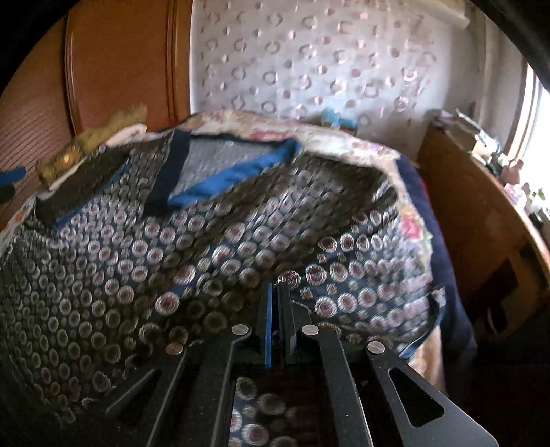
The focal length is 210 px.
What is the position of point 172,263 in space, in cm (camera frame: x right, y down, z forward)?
(-7.3, 2.1, 14.2)

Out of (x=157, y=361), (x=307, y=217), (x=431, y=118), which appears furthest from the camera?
(x=431, y=118)

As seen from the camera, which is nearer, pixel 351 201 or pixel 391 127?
pixel 351 201

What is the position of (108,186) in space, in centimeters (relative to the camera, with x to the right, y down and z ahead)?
(-20.4, -6.0, 20.1)

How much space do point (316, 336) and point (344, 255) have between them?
96 mm

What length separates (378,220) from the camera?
18.1 cm

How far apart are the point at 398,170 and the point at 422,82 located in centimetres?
127.9

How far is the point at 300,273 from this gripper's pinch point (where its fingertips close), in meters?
0.023

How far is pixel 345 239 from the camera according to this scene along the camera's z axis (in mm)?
163

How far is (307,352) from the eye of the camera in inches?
2.64

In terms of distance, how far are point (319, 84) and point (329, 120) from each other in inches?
15.03

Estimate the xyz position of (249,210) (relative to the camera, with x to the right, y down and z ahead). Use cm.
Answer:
(-2.1, -2.1, 18.3)

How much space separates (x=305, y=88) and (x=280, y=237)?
2.017 meters

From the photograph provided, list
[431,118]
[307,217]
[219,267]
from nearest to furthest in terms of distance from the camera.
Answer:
[219,267] < [307,217] < [431,118]

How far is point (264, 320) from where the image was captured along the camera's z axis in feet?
0.260

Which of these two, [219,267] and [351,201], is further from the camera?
[351,201]

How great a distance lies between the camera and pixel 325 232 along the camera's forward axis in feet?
0.559

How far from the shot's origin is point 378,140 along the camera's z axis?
1763 millimetres

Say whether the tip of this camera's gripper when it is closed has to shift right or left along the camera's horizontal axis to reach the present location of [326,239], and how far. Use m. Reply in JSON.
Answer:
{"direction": "right", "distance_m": 0.040}

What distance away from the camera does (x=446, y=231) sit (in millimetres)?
1142

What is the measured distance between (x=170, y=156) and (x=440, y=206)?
5.698 feet

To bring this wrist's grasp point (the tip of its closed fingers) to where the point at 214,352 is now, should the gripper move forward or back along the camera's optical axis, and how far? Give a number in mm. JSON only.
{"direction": "back", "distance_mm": 67}

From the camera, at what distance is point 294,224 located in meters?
0.179

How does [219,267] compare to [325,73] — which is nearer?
[219,267]

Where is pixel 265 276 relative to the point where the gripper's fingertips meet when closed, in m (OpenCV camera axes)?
(-0.006, -0.009, 0.010)

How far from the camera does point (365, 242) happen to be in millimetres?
165

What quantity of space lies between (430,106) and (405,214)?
5.367 feet
